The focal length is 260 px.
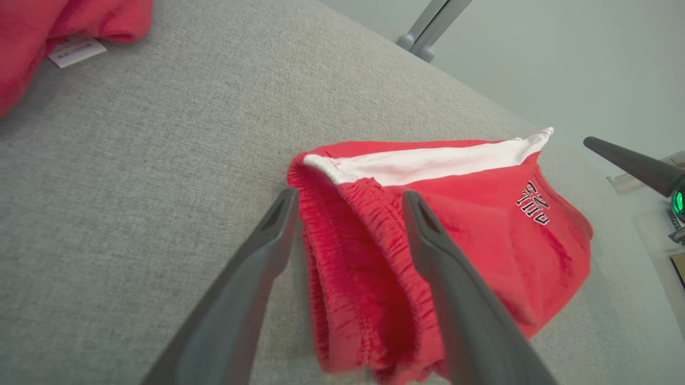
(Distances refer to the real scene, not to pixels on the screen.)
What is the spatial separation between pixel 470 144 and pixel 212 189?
225 mm

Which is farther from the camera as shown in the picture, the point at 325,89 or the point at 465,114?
the point at 465,114

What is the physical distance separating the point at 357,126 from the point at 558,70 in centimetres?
78.1

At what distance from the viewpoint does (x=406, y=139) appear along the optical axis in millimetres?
229

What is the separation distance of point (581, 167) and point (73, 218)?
2.093 feet

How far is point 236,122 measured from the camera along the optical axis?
0.529 feet

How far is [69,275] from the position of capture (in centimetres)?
10.1

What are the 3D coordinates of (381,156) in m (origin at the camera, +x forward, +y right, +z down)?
(0.182, 0.027, -0.018)

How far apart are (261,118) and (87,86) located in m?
0.092

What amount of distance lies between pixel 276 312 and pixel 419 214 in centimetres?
9.0

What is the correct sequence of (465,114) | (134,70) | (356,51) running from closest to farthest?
1. (134,70)
2. (356,51)
3. (465,114)

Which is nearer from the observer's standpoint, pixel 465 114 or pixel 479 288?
pixel 479 288

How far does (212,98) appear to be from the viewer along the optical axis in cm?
16.1

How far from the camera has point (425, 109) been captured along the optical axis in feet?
0.875

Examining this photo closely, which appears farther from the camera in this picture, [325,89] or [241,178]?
[325,89]

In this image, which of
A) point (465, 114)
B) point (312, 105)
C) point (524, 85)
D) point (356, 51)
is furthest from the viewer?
point (524, 85)

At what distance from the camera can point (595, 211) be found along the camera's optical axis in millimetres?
383

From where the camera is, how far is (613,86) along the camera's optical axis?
69.3 cm

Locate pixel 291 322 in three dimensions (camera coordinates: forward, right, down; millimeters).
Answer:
(131, -26, 71)

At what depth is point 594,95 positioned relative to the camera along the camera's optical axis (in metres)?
0.730

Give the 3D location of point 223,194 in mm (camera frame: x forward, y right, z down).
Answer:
(141, -64, 6)

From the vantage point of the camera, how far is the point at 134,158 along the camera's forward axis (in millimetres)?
128

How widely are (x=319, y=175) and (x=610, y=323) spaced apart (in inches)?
14.58
